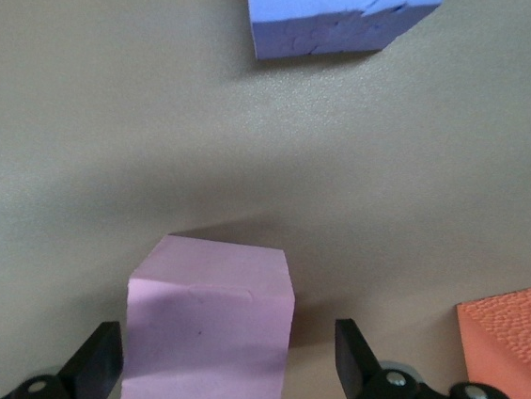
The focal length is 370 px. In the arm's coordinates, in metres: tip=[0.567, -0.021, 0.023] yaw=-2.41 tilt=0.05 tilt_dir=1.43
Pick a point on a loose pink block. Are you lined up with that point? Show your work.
Loose pink block: pixel (209, 329)
Going straight down, the gripper lands at: (228, 325)
Gap right in the picture ≈ -0.004 m
Gap up in the picture ≈ 0.013 m
Picture right, in the arm's axes = (cos(yaw), sin(yaw)) = (cos(-2.41), sin(-2.41)) = (-0.744, -0.668)
Picture up, in the arm's axes = (-sin(yaw), cos(yaw)) = (0.668, -0.744)
Move = gap right × picture right + gap up × picture up = -0.004 × (-0.744, -0.668) + 0.013 × (0.668, -0.744) = (0.012, -0.007) m
Goal = tip + move = (0.567, -0.021) + (0.012, -0.007) = (0.579, -0.028) m
Distance to move = √(0.012² + (-0.007)²) = 0.014 m
Lined up (within 0.02 m)? 0.014 < 0.02, so yes
